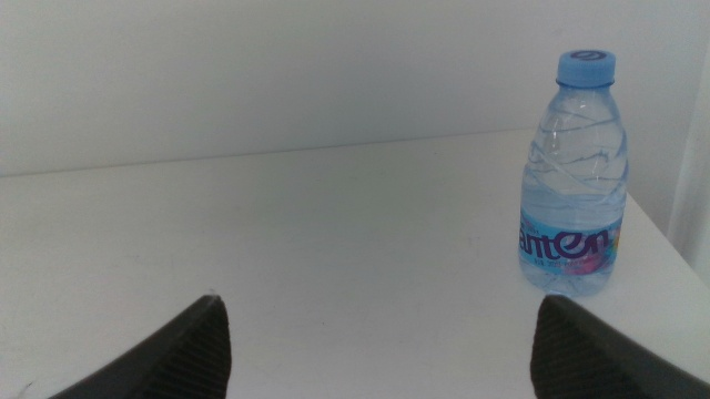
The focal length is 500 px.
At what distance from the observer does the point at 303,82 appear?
0.601 meters

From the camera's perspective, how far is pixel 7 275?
1.441 feet

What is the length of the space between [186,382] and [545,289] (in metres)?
0.312

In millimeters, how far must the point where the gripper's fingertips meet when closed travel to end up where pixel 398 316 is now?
244

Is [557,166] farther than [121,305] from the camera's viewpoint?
No

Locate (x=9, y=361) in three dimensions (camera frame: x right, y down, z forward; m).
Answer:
(-0.241, 0.114, 0.350)

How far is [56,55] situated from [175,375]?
636mm

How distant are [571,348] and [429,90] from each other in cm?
52.7

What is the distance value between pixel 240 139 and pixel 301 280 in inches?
11.83

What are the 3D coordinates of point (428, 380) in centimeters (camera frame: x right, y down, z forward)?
(4.5, 11.1, 30.6)

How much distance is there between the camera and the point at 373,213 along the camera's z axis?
0.482 metres

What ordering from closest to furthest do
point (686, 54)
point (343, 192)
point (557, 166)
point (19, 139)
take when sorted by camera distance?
point (557, 166), point (343, 192), point (686, 54), point (19, 139)

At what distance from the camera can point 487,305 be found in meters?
0.356

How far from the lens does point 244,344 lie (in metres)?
0.346

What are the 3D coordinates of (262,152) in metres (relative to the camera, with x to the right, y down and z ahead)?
(-0.121, -0.060, 0.651)

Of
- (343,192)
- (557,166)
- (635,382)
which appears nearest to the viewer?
(635,382)

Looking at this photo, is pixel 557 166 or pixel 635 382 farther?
pixel 557 166

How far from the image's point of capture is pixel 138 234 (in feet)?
1.583

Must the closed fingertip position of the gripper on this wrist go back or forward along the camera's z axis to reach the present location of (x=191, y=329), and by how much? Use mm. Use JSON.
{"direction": "back", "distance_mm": 22}

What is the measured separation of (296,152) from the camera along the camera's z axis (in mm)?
625

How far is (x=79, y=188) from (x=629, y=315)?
1.824 ft

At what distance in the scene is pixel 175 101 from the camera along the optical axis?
621 mm

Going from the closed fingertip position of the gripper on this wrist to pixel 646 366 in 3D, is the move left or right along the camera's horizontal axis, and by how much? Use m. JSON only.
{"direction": "right", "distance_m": 0.042}

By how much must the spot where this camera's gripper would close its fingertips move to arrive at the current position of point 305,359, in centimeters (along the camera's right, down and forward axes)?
(-3.9, 7.4, 21.1)

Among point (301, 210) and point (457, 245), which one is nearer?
point (457, 245)

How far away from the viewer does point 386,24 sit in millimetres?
563

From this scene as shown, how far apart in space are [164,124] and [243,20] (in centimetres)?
17.3
